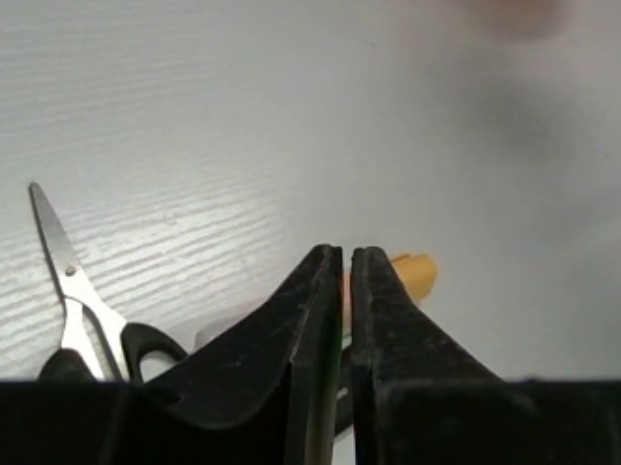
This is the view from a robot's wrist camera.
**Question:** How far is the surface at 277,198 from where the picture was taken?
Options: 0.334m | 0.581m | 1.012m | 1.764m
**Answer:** 0.334m

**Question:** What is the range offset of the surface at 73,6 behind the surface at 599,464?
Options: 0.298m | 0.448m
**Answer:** 0.298m

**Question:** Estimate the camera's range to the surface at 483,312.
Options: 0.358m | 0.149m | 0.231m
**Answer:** 0.358m

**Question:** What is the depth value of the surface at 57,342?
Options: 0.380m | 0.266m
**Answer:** 0.266m

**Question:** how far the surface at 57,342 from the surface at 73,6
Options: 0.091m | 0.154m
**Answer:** 0.154m

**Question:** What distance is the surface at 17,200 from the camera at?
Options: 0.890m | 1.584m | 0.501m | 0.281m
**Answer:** 0.281m

